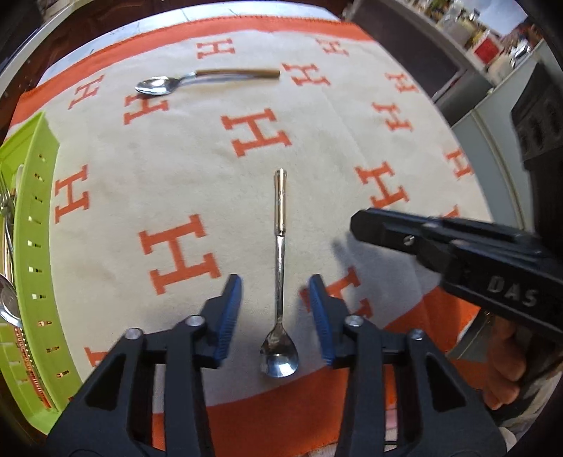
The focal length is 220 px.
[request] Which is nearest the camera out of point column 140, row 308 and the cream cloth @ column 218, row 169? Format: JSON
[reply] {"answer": "point column 140, row 308"}
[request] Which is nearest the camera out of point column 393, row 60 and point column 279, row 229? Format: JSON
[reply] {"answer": "point column 279, row 229"}
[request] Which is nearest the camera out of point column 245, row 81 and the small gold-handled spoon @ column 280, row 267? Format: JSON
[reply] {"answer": "small gold-handled spoon @ column 280, row 267"}
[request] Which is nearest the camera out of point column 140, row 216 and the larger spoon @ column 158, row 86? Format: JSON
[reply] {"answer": "point column 140, row 216"}
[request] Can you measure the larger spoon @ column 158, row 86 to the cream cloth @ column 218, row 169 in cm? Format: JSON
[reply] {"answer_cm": 11.7}
